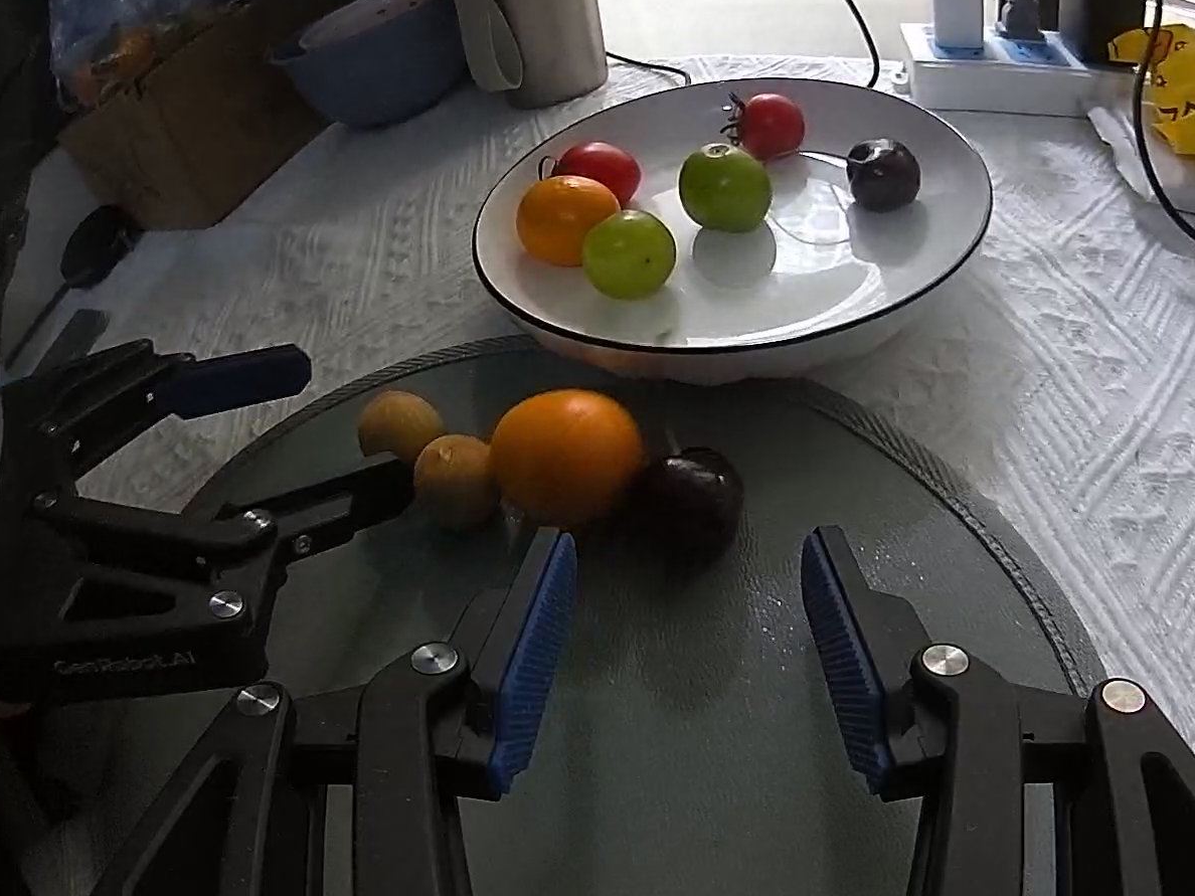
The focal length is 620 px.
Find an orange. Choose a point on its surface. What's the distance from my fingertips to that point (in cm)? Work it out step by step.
Where the fingertips would meet: at (691, 550), depth ~ 12.9 cm
Orange: at (564, 454), depth ~ 13.5 cm
Ahead = object depth - fingertip depth = 13.5 - 12.9 = 0.6 cm
Right of the fingertips ~ -2.8 cm
Down from the fingertips ~ -2.0 cm
Total distance = sqrt(ahead**2 + right**2 + down**2) = sqrt(0.6**2 + (-2.8)**2 + (-2.0)**2) = 3.5 cm
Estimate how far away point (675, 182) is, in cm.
24.7
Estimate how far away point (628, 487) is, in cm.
14.3
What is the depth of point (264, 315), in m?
0.255
